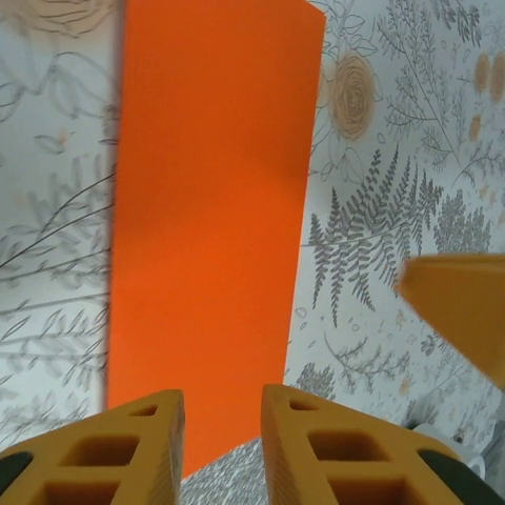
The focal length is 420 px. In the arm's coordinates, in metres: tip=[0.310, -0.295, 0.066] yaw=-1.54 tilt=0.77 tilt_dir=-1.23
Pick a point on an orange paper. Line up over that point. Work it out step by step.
Orange paper: at (222, 73)
Going straight down, the gripper lands at: (106, 334)
Offset right in the picture ≈ 0.051 m
Offset up in the picture ≈ 0.084 m
Picture right, in the arm's axes = (cos(yaw), sin(yaw)) = (cos(-1.54), sin(-1.54)) = (0.031, -1.000)
Picture up, in the arm's axes = (-sin(yaw), cos(yaw)) = (1.000, 0.031)
Move = offset right × picture right + offset up × picture up = 0.051 × (0.031, -1.000) + 0.084 × (1.000, 0.031) = (0.086, -0.048) m
Goal = tip + move = (0.310, -0.295) + (0.086, -0.048) = (0.396, -0.343) m
Length of the move = √(0.086² + (-0.048)²) = 0.098 m
Lined up already (within 0.02 m)? 0.098 ≥ 0.02, so no
